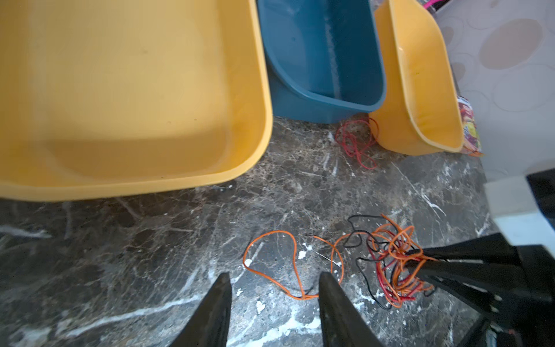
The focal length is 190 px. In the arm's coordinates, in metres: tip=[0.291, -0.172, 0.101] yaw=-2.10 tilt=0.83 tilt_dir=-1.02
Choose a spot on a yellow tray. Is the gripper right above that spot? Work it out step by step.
Yellow tray: pixel (421, 90)
Going straight down, the gripper lands at: (224, 258)
Gap right in the image ≈ 0.352 m
Gap up in the image ≈ 0.259 m
Image right, in the arm's axes = (cos(yaw), sin(yaw)) = (cos(-2.10), sin(-2.10)) = (-0.505, -0.863)
Image up, in the arm's axes = (-sin(yaw), cos(yaw)) = (0.863, -0.505)
Move = gap right * image right + gap up * image up = 0.352 * (-0.505, -0.863) + 0.259 * (0.863, -0.505) = (0.046, -0.435) m
New position = tip + move = (0.291, -0.172) + (0.046, -0.435) = (0.337, -0.607) m
Distance to move = sqrt(0.046^2 + (-0.435)^2) = 0.437 m
Lined up (within 0.02 m)? 0.437 >= 0.02, so no
